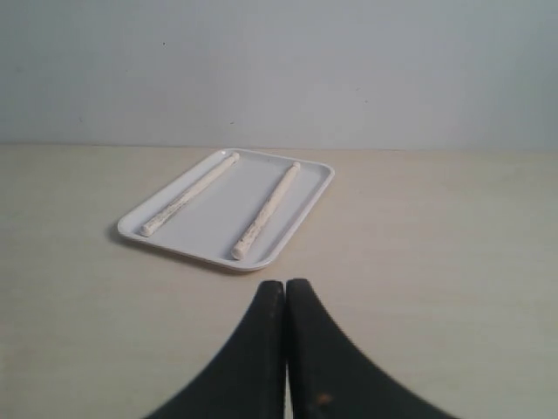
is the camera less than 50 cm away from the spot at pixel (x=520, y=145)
no

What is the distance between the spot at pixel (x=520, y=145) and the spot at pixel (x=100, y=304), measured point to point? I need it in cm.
Roughly 62.8 cm in a straight line.

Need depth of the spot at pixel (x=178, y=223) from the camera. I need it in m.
The camera is 0.512 m from the spot at pixel (x=178, y=223).

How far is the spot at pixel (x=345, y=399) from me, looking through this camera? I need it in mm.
Estimated at 65 mm.

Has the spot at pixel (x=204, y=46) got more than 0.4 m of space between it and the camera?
yes

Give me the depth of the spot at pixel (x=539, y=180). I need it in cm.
I'd estimate 59.5 cm.

